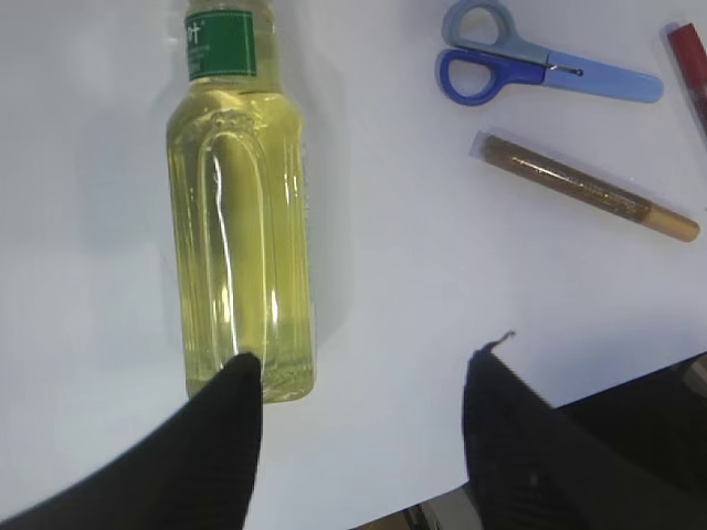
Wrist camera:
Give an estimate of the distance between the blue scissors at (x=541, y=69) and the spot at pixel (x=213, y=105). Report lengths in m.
0.171 m
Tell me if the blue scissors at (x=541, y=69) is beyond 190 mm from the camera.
yes
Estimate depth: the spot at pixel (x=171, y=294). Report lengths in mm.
297 mm
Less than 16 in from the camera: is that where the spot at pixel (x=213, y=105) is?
yes
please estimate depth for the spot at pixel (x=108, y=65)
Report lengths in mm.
279 mm
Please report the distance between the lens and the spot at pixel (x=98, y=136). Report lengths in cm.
28.3 cm
